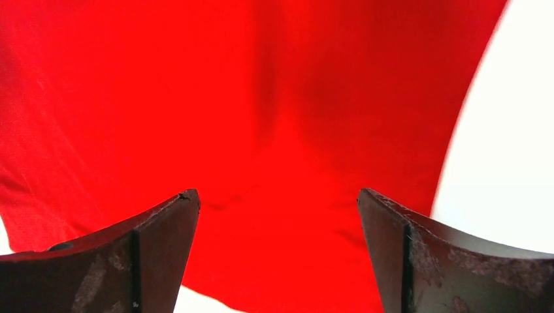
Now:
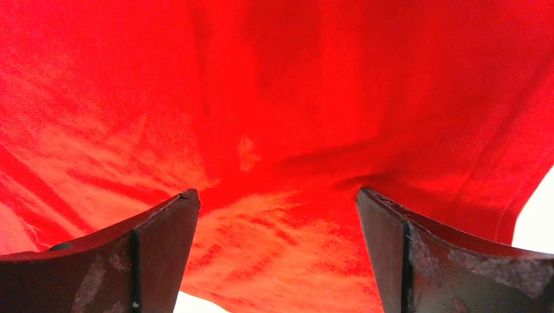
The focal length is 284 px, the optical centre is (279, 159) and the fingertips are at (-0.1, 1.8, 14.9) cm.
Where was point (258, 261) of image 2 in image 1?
[255, 256]
